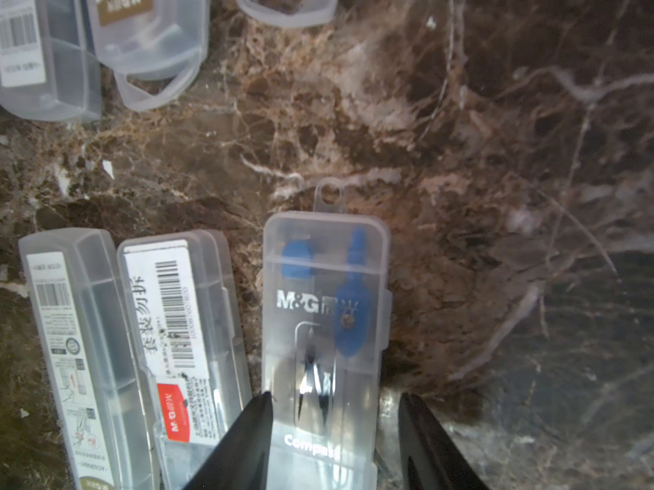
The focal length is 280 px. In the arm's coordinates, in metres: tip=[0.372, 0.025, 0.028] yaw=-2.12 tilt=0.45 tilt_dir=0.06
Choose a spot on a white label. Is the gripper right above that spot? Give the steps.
White label: pixel (16, 23)
Where the gripper would land: (334, 408)
Offset right in the picture: about -0.123 m
Offset up in the picture: about 0.129 m
Picture right, in the arm's axes = (cos(yaw), sin(yaw)) = (cos(-2.12), sin(-2.12)) = (-0.522, -0.853)
Picture up, in the arm's axes = (-sin(yaw), cos(yaw)) = (0.853, -0.522)
Move = offset right * picture right + offset up * picture up = -0.123 * (-0.522, -0.853) + 0.129 * (0.853, -0.522) = (0.174, 0.038) m
Target = tip + move = (0.372, 0.025) + (0.174, 0.038) = (0.546, 0.063) m
Length of the move = sqrt(0.174^2 + 0.038^2) = 0.178 m
Lined up (within 0.02 m)? 0.178 >= 0.02, so no
